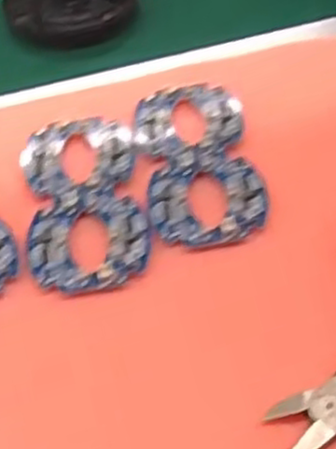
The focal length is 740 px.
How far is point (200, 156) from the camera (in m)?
0.434
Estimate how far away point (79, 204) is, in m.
0.419
